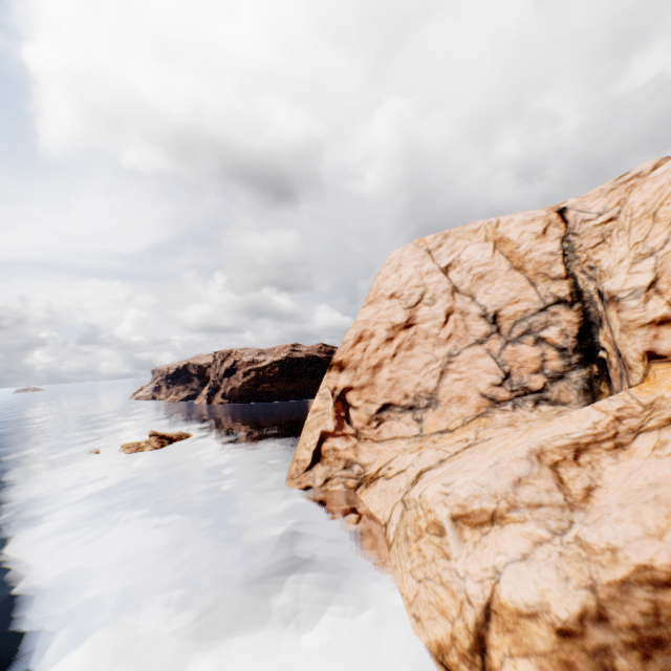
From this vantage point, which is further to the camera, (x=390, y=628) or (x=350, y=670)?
(x=390, y=628)

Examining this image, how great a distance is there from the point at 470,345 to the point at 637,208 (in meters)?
17.3

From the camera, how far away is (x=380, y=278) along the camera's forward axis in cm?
4684

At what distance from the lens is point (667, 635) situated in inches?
352

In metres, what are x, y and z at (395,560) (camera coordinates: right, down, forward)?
(3.30, 12.30, 18.34)

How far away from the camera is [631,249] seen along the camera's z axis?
22.2 metres

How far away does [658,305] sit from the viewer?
62.2 ft

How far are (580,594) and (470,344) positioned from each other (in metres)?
27.2

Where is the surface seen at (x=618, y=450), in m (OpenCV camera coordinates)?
(12.48, 5.07, 14.82)

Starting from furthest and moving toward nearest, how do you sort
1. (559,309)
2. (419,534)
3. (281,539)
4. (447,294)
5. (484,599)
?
(447,294) → (559,309) → (281,539) → (419,534) → (484,599)

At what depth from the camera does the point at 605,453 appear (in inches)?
584

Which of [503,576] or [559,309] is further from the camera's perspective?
[559,309]

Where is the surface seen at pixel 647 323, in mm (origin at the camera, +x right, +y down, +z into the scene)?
(17722, -685, 19062)

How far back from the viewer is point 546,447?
16.0m

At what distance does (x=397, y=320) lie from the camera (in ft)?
139

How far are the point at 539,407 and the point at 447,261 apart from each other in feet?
68.3

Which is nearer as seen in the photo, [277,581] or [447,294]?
[277,581]

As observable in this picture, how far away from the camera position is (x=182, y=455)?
4375cm

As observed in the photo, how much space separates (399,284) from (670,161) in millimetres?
26657

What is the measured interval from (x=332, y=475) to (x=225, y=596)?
576 inches

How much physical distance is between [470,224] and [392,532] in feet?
124

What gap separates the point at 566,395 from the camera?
2892cm

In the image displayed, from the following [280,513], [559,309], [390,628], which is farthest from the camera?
[559,309]
